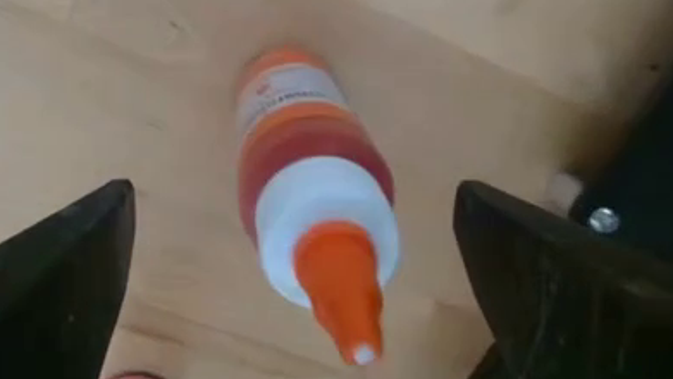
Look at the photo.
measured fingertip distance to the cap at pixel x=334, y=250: 1.5 centimetres
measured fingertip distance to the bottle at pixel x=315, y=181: 0.6 centimetres
